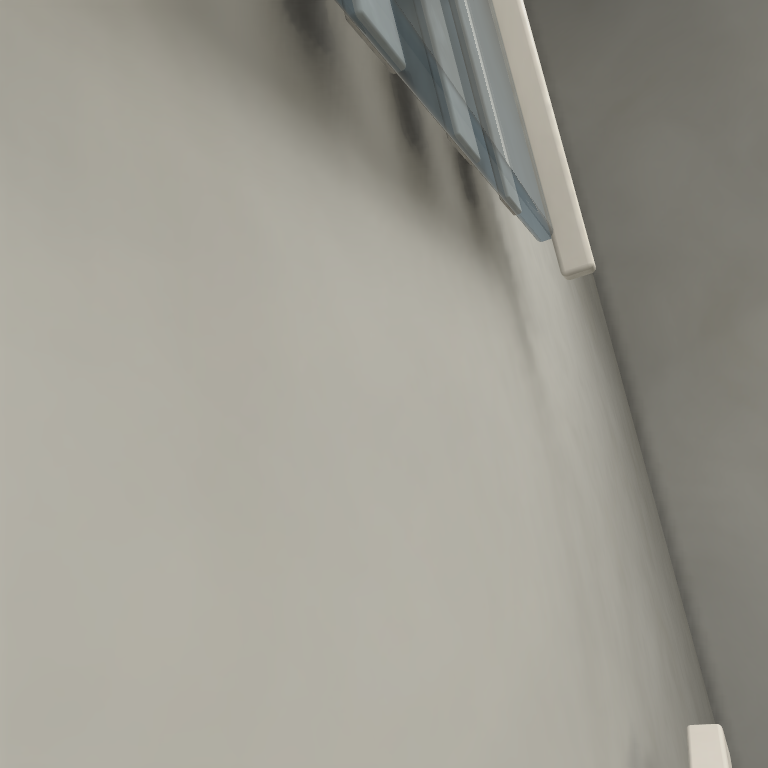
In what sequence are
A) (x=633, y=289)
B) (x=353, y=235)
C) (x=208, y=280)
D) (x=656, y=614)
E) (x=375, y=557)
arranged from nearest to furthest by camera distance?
1. (x=208, y=280)
2. (x=375, y=557)
3. (x=353, y=235)
4. (x=656, y=614)
5. (x=633, y=289)

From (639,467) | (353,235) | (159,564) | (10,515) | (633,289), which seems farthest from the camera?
(633,289)

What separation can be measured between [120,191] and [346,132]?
17.5 centimetres

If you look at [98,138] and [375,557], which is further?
[375,557]

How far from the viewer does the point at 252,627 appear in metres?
0.158

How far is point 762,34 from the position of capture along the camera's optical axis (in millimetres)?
1742

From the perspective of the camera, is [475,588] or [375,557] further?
[475,588]

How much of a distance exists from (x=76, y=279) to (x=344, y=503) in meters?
0.113

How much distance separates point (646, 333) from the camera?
1.849 metres

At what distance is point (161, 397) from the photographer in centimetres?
14.9

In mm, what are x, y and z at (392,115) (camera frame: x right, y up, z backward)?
(5, 160, -386)

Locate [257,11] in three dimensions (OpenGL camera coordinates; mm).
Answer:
(-49, 144, -250)

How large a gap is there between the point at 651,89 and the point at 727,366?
0.819 m

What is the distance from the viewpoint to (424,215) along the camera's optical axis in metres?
0.394

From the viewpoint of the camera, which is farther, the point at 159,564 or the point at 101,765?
the point at 159,564

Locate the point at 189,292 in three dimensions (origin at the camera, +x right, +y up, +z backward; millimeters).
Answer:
(-51, 24, -168)

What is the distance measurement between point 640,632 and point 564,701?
48.3cm

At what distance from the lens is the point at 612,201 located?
1.890m

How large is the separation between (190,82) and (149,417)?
0.110m

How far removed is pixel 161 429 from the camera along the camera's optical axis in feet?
0.482

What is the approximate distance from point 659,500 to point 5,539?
1.941 meters

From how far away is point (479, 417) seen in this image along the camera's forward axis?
0.391m

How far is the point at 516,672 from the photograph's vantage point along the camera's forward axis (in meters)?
0.332
